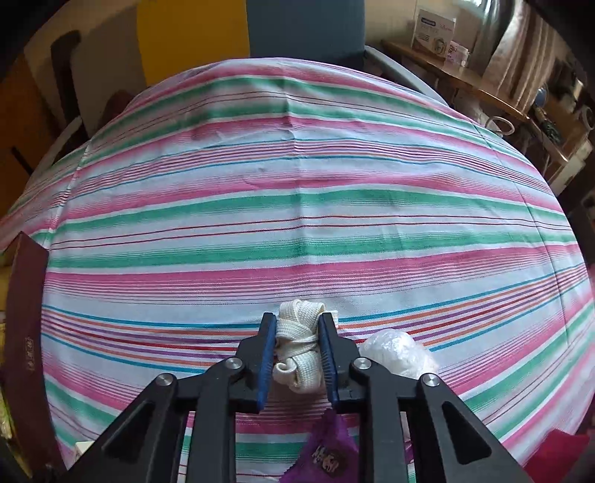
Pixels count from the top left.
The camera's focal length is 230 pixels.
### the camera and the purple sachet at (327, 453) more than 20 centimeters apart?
No

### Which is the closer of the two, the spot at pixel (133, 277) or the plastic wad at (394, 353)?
The plastic wad at (394, 353)

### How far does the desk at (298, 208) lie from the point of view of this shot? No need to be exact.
17 centimeters

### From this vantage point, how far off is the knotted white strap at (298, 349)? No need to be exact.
10 centimeters

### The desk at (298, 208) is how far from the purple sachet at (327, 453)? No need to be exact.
16 centimeters

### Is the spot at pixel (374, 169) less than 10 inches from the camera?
Yes

